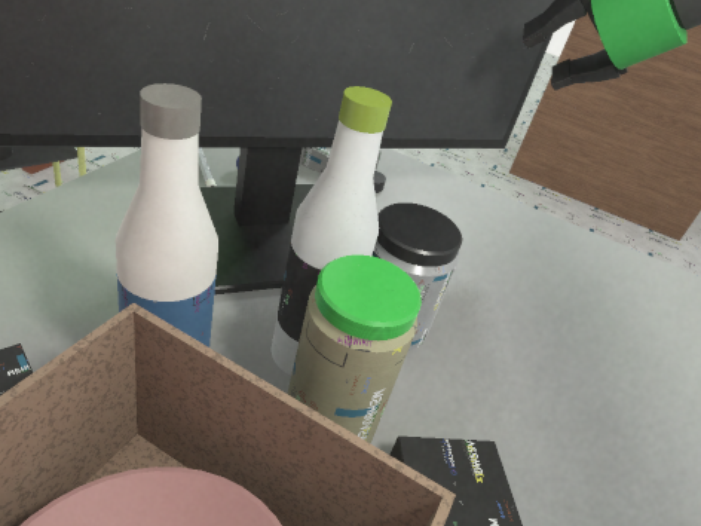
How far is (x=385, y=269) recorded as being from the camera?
1.152 ft

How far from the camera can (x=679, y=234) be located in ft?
7.214

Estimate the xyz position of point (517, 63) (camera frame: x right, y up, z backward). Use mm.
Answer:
(171, 205, -561)

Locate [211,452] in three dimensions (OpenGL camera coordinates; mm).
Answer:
(-86, -117, -343)

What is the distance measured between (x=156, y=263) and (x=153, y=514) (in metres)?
0.135

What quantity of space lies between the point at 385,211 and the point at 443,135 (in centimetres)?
17.4

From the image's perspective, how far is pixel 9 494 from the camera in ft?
0.928

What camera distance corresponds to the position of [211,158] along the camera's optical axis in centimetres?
69.0

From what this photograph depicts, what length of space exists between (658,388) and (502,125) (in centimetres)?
30.9

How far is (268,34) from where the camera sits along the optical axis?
1.466 ft

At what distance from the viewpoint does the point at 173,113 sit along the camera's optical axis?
26.9cm

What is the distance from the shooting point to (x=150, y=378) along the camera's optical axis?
335mm

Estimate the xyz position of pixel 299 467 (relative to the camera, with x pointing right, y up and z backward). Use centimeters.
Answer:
(-2.8, -11.2, -30.5)

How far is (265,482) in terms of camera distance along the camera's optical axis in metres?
0.330

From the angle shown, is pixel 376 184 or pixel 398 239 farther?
pixel 376 184

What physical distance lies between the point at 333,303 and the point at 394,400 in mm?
170

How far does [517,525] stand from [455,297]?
25.2cm

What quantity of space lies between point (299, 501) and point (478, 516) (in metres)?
0.120

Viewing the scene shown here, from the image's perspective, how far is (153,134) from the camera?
0.905 feet
